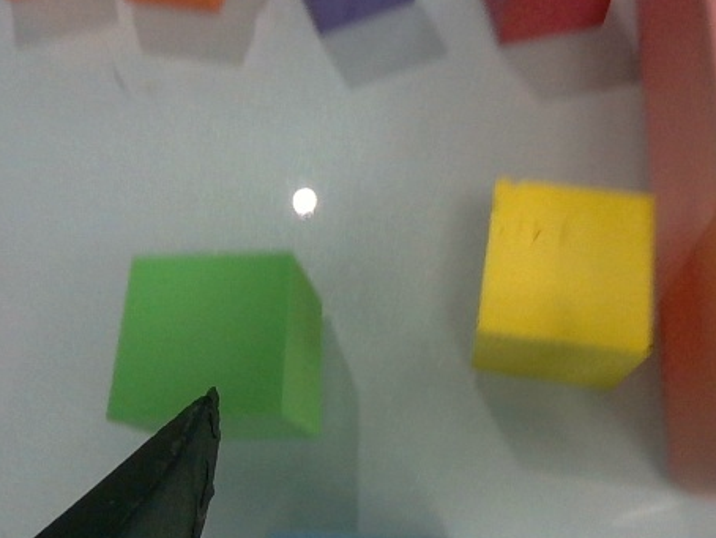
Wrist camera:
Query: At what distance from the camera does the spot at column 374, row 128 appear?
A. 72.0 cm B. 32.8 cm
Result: B.
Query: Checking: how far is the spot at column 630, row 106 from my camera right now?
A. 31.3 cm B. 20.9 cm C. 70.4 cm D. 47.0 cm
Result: A.
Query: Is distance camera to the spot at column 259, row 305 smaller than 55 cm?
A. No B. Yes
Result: B.
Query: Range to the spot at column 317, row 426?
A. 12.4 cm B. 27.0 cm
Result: B.
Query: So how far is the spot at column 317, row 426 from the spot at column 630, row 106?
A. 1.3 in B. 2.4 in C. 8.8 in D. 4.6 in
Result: C.
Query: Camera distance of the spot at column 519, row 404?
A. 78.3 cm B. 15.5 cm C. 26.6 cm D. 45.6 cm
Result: C.
